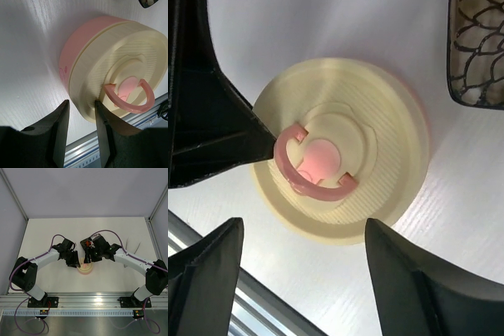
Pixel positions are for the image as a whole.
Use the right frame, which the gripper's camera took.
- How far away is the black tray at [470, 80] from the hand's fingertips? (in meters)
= 0.133
